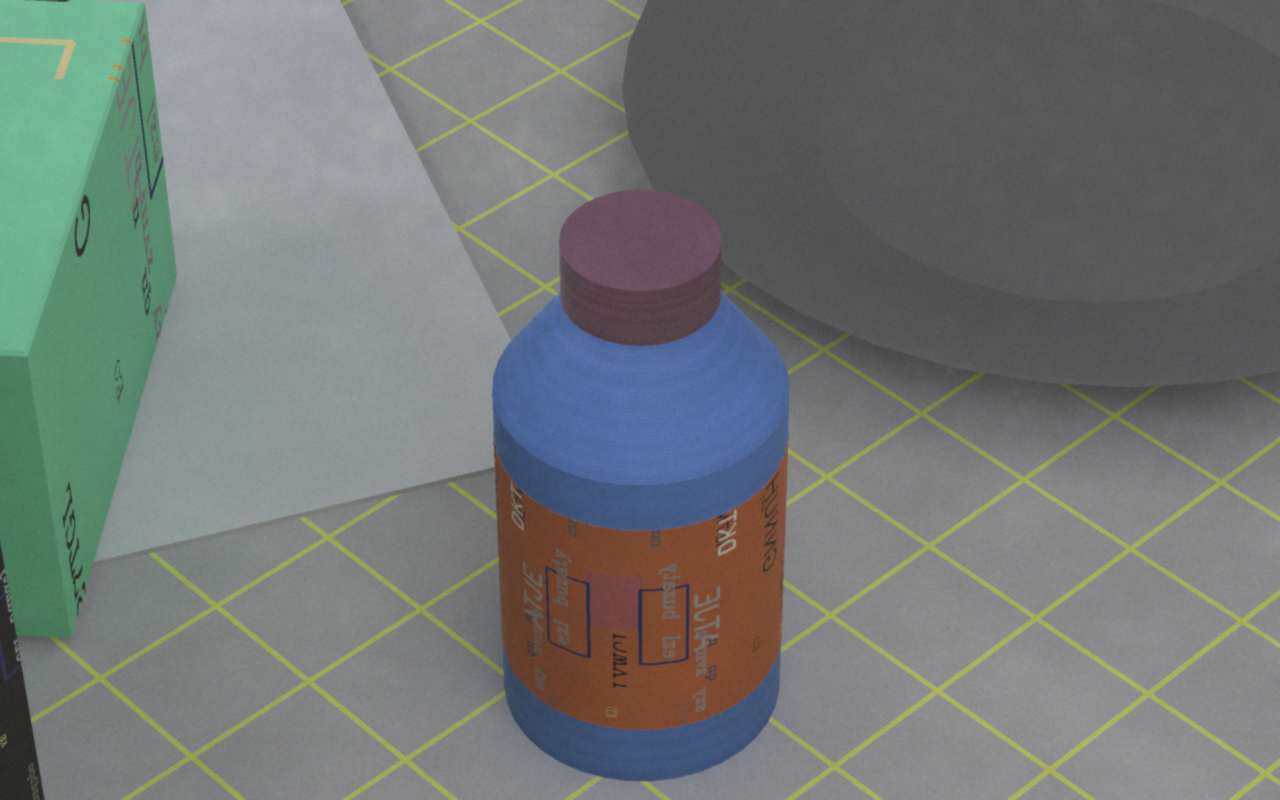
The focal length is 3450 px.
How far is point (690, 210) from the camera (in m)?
0.64
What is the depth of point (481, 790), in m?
0.69
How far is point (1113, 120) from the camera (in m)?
0.85
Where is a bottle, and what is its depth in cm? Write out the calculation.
Location: (641, 501)
Opposite edges: (495, 485), (786, 485)
Size in pixels = 786 − 495 = 291 px
Physical size ≈ 5.6 cm
Depth = focal length × physical size / size in pixels = 3450 × 5.6 / 291 = 66.4 cm
